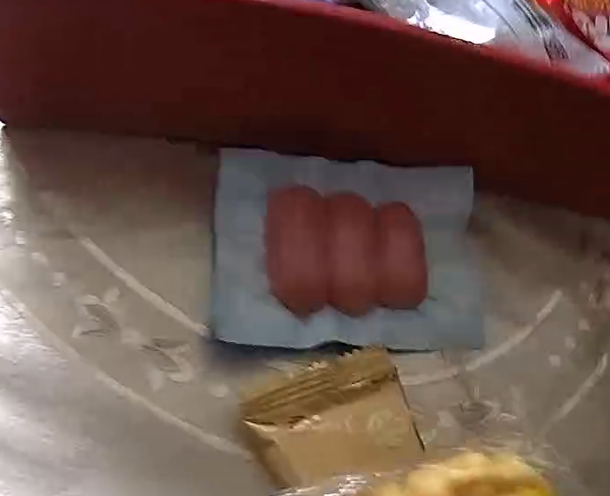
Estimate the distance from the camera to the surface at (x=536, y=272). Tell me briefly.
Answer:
Estimated at 9.3 inches.
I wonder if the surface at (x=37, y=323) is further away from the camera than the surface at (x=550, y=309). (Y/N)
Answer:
N
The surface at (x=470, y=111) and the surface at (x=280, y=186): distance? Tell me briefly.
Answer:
roughly 2.6 inches
